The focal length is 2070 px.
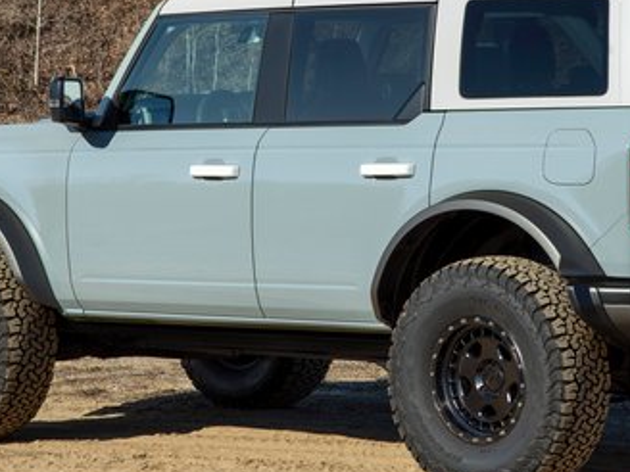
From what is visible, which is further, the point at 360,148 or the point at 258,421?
the point at 258,421

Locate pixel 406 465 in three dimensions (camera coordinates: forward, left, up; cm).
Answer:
(887, -39, -98)

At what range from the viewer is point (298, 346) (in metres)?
8.83

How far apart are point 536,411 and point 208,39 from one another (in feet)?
8.06

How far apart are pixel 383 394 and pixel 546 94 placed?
3.94 m

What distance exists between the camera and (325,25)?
8726 mm

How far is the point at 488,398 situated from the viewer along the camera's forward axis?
313 inches

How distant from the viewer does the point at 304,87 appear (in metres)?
8.71

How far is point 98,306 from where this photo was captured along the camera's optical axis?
9.34 meters

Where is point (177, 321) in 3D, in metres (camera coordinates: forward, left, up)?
(9.14, 0.60, -0.37)

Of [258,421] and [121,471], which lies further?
[258,421]

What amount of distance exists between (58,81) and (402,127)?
1.82 meters

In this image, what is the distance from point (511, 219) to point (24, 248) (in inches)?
108

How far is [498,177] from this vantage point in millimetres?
7815

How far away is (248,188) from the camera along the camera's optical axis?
28.4 feet

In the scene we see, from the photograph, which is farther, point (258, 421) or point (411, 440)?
point (258, 421)

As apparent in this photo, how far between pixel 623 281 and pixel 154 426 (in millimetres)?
3461

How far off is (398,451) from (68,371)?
3792 millimetres

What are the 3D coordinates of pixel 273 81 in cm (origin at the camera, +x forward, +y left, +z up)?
(879, 18, 66)

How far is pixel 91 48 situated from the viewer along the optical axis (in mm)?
31330

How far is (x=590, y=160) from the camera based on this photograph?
7562 millimetres
